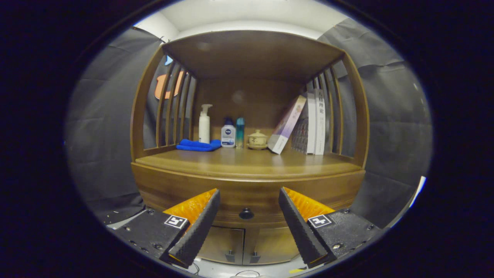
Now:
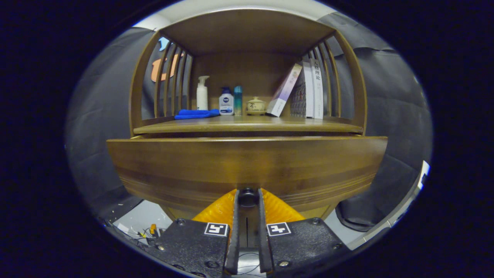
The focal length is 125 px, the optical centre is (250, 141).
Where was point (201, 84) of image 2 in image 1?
[204, 113]
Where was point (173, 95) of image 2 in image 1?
[176, 120]
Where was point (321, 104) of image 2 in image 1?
[323, 140]
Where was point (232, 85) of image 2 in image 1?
[234, 115]
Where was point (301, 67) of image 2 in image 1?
[305, 99]
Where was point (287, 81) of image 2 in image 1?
[290, 115]
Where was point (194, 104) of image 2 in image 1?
[196, 132]
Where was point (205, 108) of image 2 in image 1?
[207, 140]
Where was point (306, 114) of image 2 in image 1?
[307, 151]
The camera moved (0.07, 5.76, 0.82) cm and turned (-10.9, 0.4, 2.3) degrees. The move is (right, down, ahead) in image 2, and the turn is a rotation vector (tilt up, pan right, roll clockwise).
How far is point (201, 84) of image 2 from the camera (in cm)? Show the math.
Match in image 1: (204, 113)
Lens distortion: too large to triangulate
Depth ≈ 41.9 cm
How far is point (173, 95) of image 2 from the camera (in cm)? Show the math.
Match in image 1: (176, 120)
Lens distortion: too large to triangulate
Depth ≈ 35.4 cm
